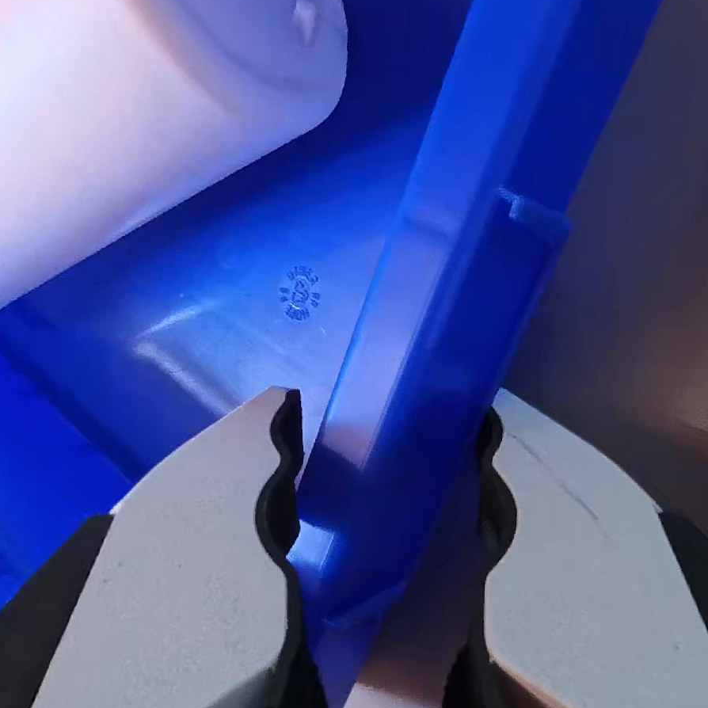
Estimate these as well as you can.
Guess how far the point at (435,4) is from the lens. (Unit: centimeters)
Roughly 15.5cm.

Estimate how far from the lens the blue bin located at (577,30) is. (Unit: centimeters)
Roughly 8.9cm.

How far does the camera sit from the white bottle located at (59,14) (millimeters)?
Looks like 128mm.

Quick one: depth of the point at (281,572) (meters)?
Around 0.079m.

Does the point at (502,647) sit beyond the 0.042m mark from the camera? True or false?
True

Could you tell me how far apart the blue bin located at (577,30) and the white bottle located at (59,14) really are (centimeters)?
~9.2cm

